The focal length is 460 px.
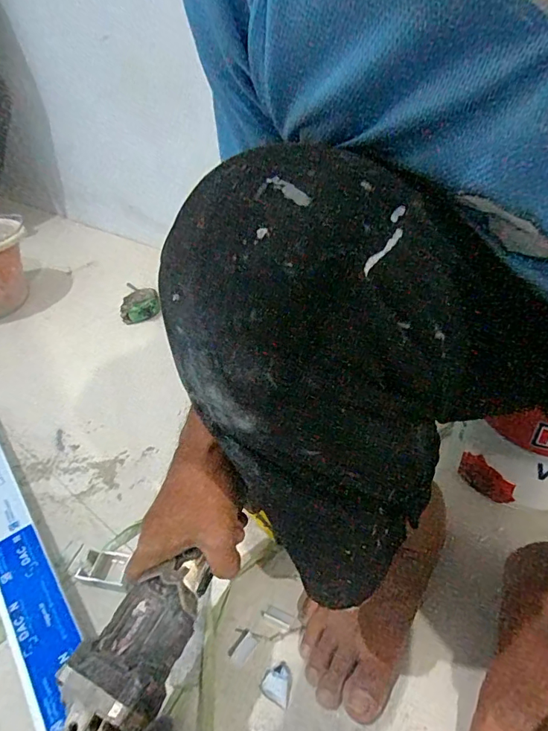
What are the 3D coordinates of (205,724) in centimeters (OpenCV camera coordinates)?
(-6.3, 33.1, 42.1)

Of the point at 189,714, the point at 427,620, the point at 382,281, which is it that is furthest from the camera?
the point at 427,620

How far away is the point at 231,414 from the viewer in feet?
0.72

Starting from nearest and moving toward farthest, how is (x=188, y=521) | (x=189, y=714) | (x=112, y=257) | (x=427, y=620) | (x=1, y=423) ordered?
(x=188, y=521) < (x=189, y=714) < (x=427, y=620) < (x=1, y=423) < (x=112, y=257)

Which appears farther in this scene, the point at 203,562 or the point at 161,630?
the point at 203,562

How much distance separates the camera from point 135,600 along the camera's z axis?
37.0cm

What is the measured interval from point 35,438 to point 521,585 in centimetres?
69.0

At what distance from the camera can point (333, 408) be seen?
366mm

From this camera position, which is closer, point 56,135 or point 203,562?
point 203,562

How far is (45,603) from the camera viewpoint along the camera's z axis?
49.2 cm

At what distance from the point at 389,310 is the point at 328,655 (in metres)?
0.34

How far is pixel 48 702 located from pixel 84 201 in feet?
4.26

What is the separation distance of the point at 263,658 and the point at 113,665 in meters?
0.19

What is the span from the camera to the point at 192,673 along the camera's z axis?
0.46 m

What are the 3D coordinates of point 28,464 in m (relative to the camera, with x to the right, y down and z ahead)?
(-0.372, 0.150, 0.694)

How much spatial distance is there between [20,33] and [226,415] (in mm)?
1385

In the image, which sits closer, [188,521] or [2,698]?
[188,521]

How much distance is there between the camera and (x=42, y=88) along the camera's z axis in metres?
1.22

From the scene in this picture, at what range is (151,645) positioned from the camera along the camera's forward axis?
0.34 meters

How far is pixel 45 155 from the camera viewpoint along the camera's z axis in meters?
1.38

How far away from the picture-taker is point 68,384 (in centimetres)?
83.8

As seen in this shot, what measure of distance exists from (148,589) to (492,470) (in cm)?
41.8

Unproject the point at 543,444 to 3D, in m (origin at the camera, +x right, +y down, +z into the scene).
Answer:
(0.296, 0.087, 0.502)
